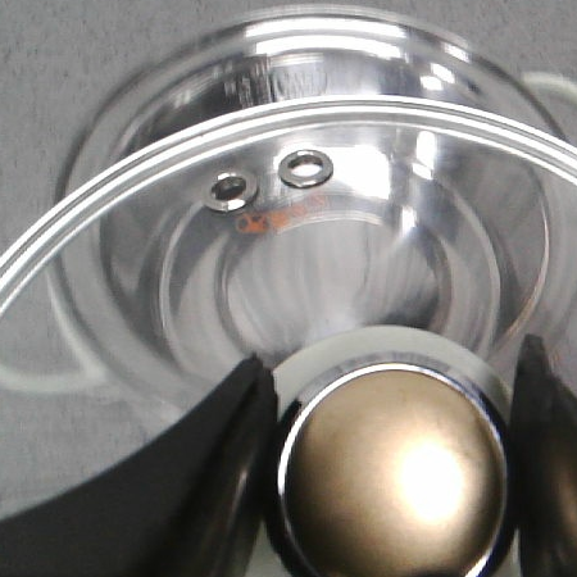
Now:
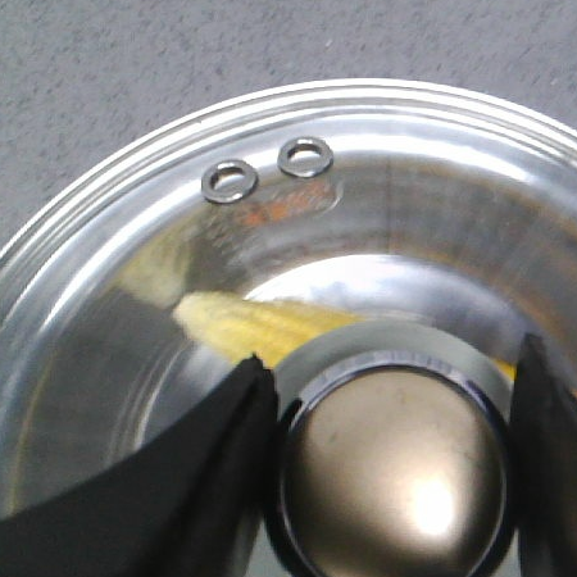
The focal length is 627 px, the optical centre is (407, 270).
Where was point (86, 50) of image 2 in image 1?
[149, 32]
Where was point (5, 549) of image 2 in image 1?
on the gripper
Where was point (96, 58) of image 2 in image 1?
[156, 37]
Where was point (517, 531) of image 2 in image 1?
on the gripper
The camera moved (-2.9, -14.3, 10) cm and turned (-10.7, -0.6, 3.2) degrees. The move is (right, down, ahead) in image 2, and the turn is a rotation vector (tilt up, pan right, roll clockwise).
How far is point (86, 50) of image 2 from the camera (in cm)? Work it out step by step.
In image 1: (149, 32)
Lens distortion: small
Corrected for the turn = (149, 32) rotated by (10.7, 0.6, -3.2) degrees = (116, -96)
Disparity in y = -96 - 50 = -146 px
Pixels from centre = -96 - 270 = -366 px
Depth = (focal length * move down - pixels from centre * move ahead) / disparity = (627 * (-14.3) - (-366) * 10) / (-146) = (-8966.1 - (-3660)) / (-146) = -5306.1 / (-146) = 36.3 cm
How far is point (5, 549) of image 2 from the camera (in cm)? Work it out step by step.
In image 1: it moves with the camera, so can't triangulate
Depth: about 6.2 cm
